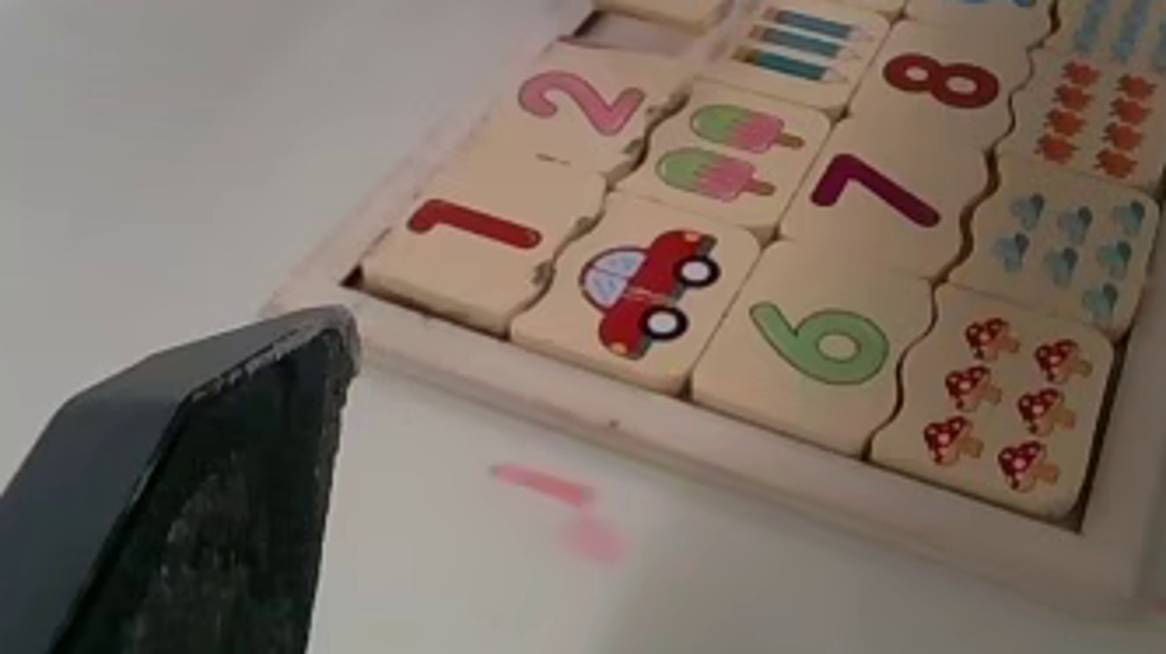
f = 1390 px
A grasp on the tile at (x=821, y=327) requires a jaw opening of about 25 mm.
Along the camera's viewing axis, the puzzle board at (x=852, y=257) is 219 mm out.
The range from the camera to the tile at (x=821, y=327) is 207 mm.
